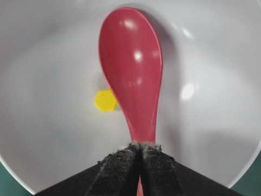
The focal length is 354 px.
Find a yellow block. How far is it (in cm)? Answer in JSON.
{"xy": [105, 100], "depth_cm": 21.5}
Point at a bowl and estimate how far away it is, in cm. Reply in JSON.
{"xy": [229, 109], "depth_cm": 19.3}
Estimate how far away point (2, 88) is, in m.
0.185
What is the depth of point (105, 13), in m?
0.202
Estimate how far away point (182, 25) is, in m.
0.202
